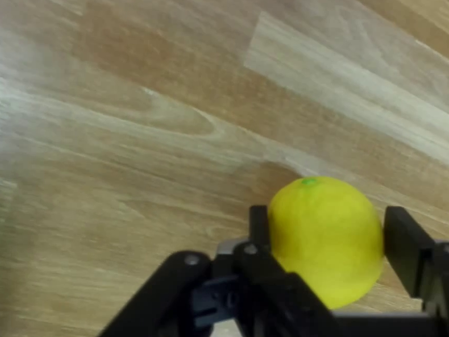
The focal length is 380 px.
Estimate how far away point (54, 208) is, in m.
0.156
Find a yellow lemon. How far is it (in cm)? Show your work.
Pixel: (325, 227)
Edges: (278, 191), (377, 278)
Span in the image = √((377 − 278)² + (278 − 191)²) = 132 px
Real span ≈ 5.3 cm
Distance = focal length × real span ÷ span in the image = 380 × 5.3 ÷ 132 = 15.3 cm
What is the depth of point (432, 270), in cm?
11.8
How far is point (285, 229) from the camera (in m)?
0.150
